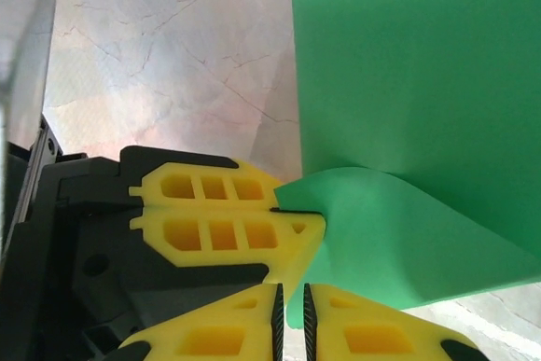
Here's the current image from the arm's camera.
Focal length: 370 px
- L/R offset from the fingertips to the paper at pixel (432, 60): Right: 3.3 cm
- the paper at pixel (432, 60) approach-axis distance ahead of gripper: 2.2 cm
